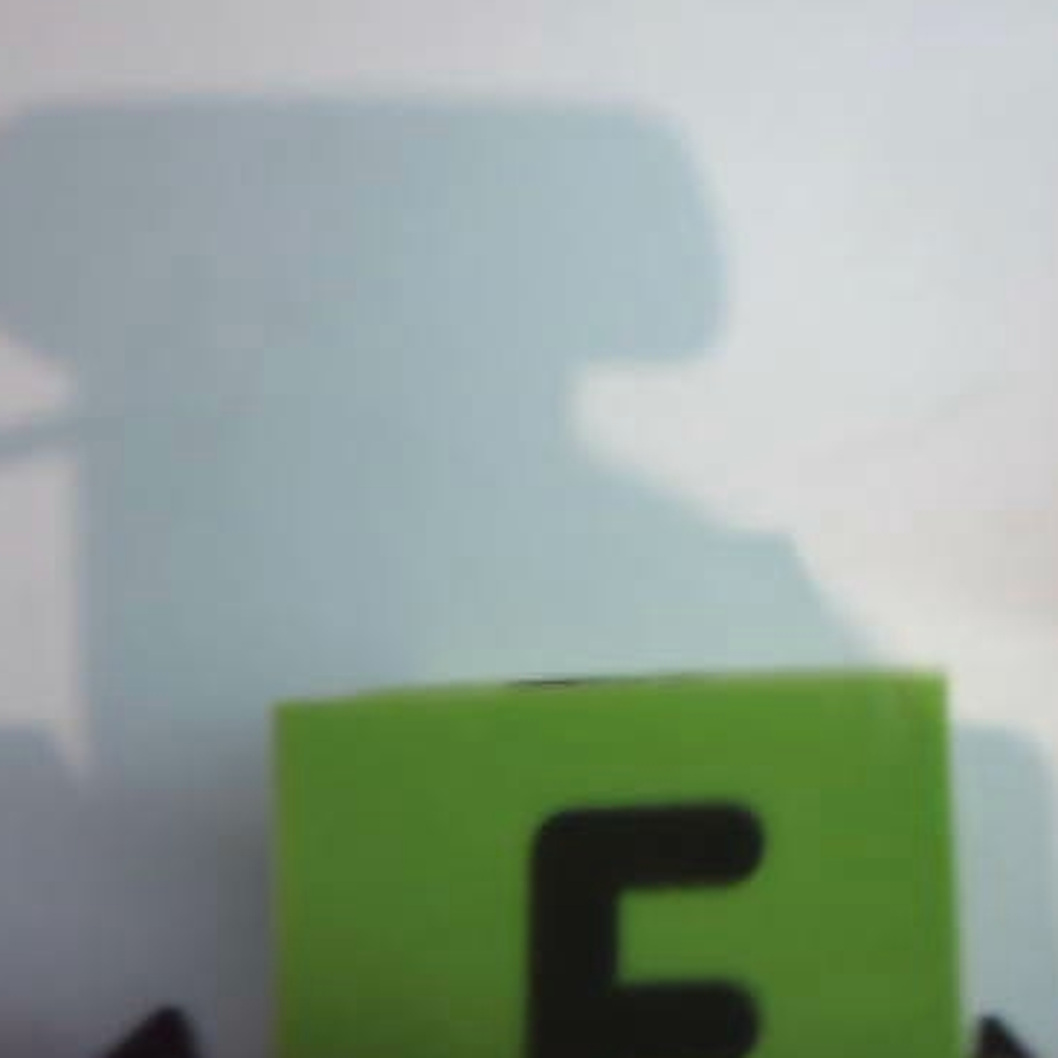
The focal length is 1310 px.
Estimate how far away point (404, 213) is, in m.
0.149
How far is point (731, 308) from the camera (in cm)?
14.9
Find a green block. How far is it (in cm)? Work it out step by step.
Location: (427, 1018)
Opposite edges: (279, 950), (955, 950)
Apparent size = 955 - 279 = 676 px
Actual size ~ 4.8 cm
Depth = focal length * actual size / apparent size = 1310 * 4.8 / 676 = 9.3 cm
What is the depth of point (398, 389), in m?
0.148
